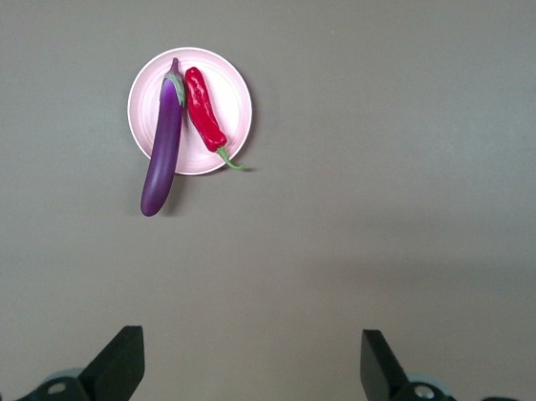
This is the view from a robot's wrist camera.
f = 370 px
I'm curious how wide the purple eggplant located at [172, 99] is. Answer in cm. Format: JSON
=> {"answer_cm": 3.6}
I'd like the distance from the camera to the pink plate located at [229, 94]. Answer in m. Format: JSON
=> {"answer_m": 0.603}
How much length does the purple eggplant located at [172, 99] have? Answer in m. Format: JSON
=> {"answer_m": 0.231}
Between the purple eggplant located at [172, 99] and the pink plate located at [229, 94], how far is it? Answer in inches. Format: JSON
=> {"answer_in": 3.6}
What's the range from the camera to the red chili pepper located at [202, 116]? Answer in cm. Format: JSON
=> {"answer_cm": 58.0}
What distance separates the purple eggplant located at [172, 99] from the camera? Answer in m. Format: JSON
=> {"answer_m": 0.572}
